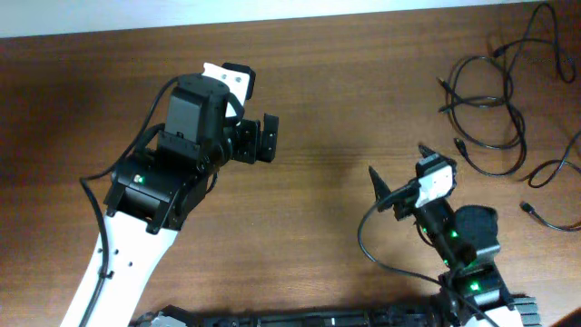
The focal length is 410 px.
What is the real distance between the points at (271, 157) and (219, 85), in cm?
15.7
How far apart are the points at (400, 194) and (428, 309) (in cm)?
21.8
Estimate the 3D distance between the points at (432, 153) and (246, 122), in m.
0.34
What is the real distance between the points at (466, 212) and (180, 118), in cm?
40.3
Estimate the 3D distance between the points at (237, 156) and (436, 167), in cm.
36.6
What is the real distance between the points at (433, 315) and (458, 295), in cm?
12.0
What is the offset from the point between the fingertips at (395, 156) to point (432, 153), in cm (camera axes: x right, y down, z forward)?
5.6, -0.4, -2.8
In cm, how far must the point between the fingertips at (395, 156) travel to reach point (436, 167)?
7.4
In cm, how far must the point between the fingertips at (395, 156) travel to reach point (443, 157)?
8.1
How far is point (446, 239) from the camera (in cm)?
61.1
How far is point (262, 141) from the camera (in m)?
0.58
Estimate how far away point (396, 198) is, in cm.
66.7
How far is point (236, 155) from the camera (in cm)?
57.8
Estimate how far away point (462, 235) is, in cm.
56.1
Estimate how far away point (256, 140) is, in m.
0.56
